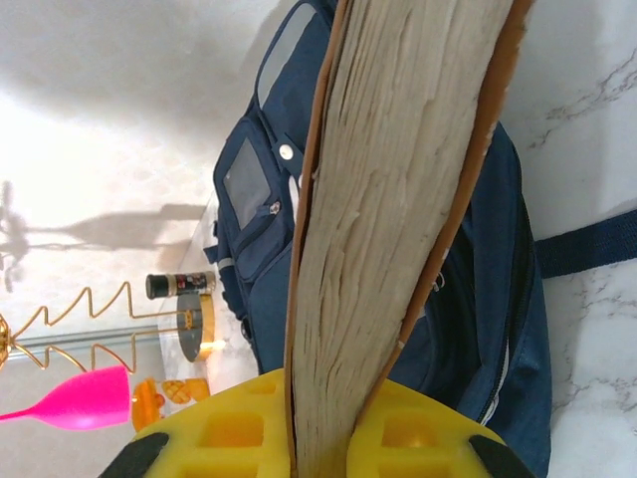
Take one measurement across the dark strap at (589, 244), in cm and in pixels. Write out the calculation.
Physical size ≈ 2.3 cm
Opposite edges: (584, 227), (596, 267)
Apparent size = √((596 - 584)² + (267 - 227)²) = 42 px
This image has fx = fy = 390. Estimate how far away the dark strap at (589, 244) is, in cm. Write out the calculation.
Depth = focal length × physical size / apparent size = 390 × 2.3 / 42 = 21.4 cm
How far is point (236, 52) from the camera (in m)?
0.486
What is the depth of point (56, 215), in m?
0.588
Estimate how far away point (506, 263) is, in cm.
19.5
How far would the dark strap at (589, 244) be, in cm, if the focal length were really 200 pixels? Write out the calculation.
Depth = focal length × physical size / apparent size = 200 × 2.3 / 42 = 11.0 cm
